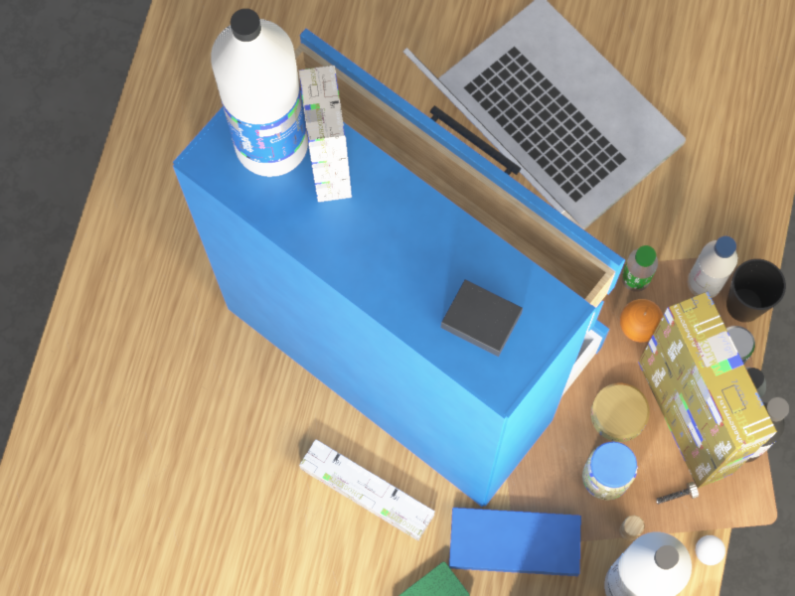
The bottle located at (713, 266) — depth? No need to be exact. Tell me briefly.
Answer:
The bottle located at (713, 266) lies at roughly 232 centimetres from the camera.
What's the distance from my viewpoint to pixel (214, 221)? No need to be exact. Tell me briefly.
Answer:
Seen from the camera, pixel (214, 221) lies at a depth of 198 centimetres.
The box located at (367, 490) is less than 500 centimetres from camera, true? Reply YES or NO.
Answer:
YES
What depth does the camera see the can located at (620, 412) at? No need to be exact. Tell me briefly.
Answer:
The can located at (620, 412) appears at a camera distance of 235 centimetres.
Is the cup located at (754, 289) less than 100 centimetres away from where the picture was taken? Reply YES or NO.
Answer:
NO
